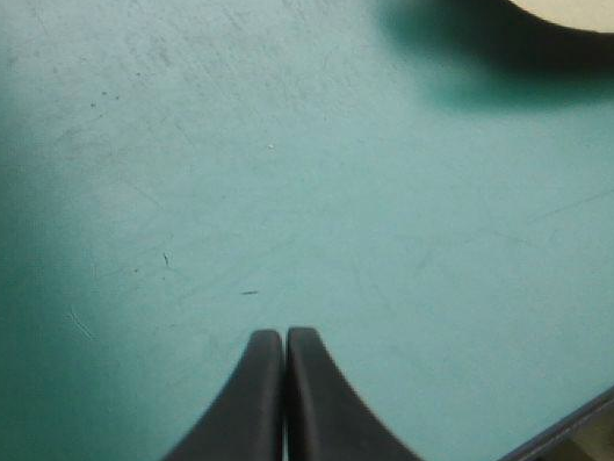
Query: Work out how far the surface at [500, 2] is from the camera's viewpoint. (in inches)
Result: 18.9
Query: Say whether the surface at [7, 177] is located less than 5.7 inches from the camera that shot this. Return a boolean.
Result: False
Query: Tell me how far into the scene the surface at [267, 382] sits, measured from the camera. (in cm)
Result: 9.3
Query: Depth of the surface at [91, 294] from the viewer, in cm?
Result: 29.9
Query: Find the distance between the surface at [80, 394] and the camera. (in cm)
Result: 26.9
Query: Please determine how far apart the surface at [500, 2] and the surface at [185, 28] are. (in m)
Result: 0.258
